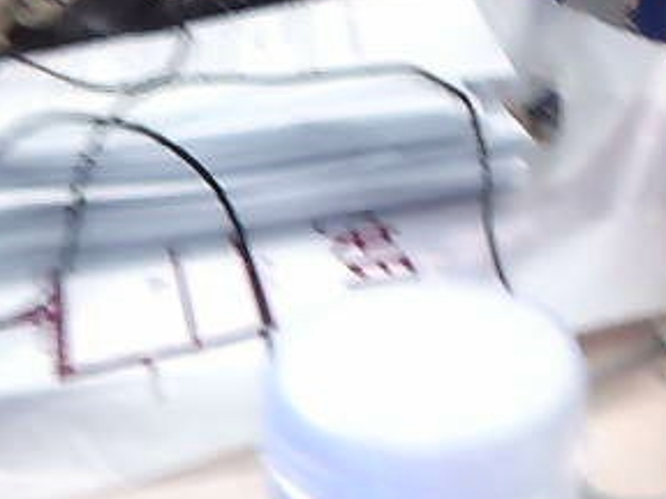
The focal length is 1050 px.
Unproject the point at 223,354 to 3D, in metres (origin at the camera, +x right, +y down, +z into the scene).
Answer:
(-0.046, 0.044, 0.435)

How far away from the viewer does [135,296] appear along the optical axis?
1.561ft

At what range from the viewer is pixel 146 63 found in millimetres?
603

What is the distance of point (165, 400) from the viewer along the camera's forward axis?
41.9 cm

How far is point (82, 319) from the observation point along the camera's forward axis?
465mm

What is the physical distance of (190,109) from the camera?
0.524m

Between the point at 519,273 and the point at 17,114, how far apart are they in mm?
276

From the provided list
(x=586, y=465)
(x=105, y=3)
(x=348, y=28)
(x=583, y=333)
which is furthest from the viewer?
(x=105, y=3)

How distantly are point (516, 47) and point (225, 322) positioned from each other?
10.97 inches

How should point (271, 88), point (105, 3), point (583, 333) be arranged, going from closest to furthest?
point (583, 333), point (271, 88), point (105, 3)

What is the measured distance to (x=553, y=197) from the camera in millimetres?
510

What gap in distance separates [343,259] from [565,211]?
0.103 m

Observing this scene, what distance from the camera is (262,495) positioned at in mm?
396

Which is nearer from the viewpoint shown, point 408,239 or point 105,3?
point 408,239

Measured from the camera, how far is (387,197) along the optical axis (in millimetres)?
511

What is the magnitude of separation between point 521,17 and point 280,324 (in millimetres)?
287

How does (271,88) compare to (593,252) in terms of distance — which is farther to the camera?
(271,88)

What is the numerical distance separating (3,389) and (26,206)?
0.095 meters

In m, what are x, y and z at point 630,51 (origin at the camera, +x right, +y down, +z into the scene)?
(0.150, -0.099, 0.542)

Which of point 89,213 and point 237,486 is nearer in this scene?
point 237,486

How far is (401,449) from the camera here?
0.115m

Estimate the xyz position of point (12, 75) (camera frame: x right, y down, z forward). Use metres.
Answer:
(-0.184, -0.100, 0.606)

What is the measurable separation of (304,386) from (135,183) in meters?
0.385
